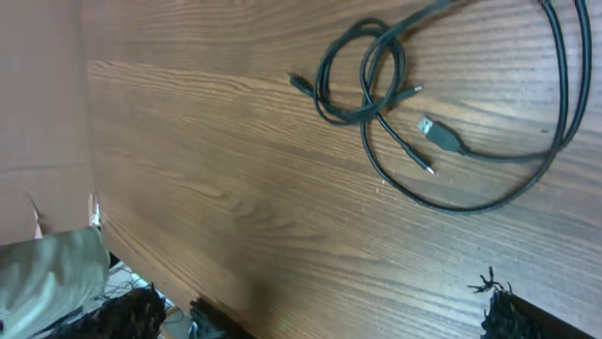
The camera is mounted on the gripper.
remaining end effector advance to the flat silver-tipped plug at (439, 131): 19.7 cm
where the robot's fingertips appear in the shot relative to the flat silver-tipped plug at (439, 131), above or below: below
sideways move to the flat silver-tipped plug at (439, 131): right 9.1 cm
